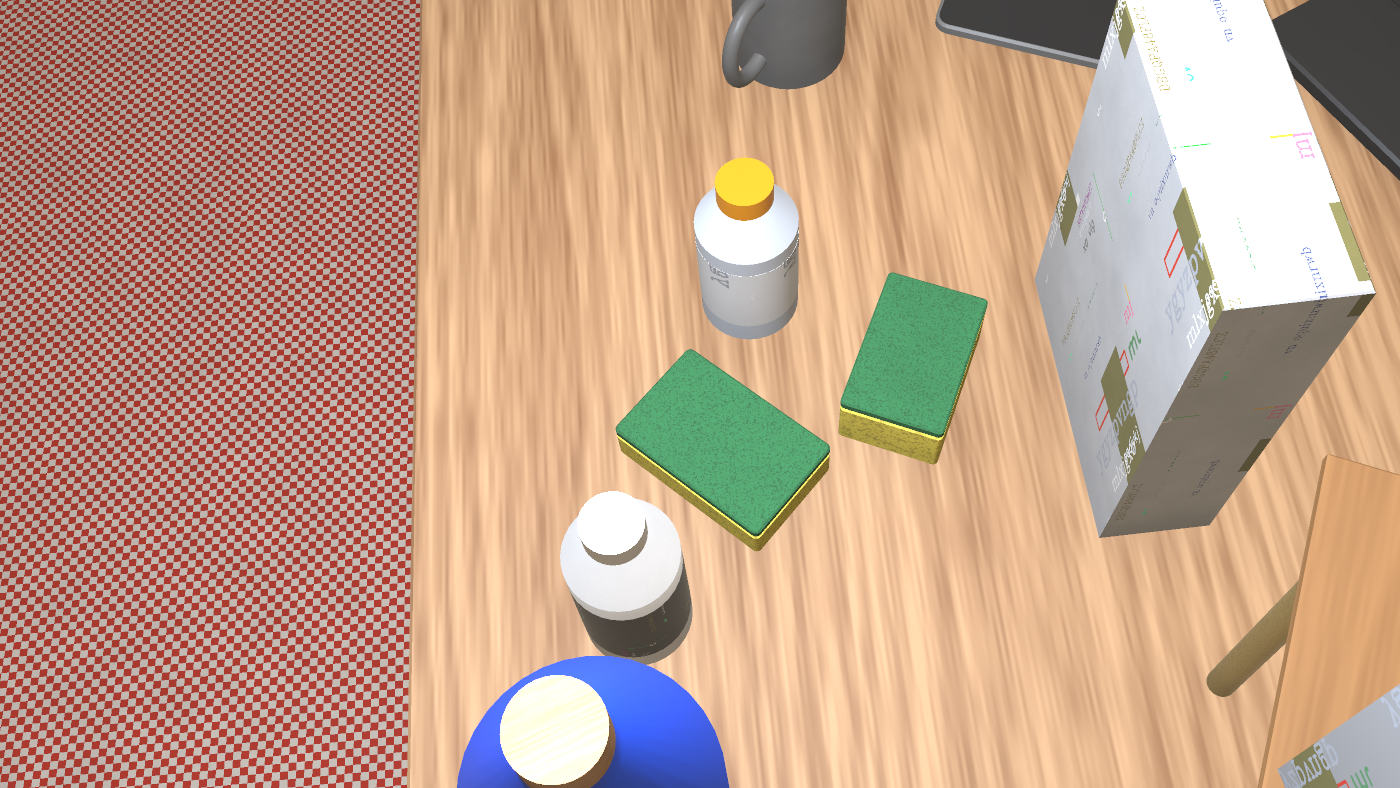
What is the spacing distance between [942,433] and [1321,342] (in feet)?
0.681

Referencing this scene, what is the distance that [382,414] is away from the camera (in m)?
1.797

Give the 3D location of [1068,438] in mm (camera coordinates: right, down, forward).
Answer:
(199, 24, 746)

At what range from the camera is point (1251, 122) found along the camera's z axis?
0.551 m

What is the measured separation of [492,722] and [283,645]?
1310 millimetres

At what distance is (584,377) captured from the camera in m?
0.780

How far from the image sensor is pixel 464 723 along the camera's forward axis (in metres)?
0.693

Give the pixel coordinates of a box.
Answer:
[1191, 262]

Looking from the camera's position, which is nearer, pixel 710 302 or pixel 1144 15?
pixel 1144 15

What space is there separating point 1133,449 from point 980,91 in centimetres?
30.5

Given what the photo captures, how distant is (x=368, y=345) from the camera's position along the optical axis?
6.059 feet

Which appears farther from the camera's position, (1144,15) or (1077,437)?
(1077,437)

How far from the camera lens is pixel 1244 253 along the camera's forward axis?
0.524 metres

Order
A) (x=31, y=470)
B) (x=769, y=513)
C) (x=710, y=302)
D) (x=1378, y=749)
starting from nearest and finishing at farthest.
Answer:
(x=1378, y=749)
(x=769, y=513)
(x=710, y=302)
(x=31, y=470)

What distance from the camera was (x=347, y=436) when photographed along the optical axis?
1.786 metres

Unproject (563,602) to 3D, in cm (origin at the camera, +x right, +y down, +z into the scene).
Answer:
(-7.1, 10.9, 72.0)

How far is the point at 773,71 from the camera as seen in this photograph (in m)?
0.854

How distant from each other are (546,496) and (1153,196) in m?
0.351
